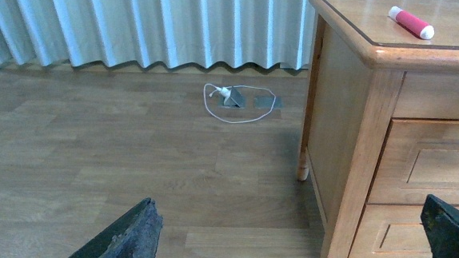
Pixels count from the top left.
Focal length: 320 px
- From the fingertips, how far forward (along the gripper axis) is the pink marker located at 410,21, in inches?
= 14
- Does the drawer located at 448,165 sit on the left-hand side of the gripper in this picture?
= No
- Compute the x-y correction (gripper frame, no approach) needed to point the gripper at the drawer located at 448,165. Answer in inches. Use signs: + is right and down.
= +10, +7
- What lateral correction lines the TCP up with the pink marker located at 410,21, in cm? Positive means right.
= +19
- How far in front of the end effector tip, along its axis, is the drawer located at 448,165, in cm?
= 29
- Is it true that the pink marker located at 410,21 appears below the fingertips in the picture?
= No
